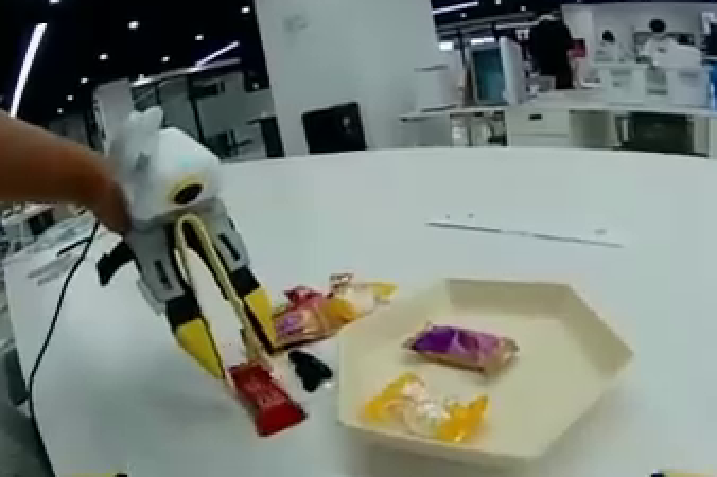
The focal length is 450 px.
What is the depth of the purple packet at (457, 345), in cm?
35.5
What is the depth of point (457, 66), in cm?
281.2
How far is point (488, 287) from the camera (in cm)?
39.3
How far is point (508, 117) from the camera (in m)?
2.354
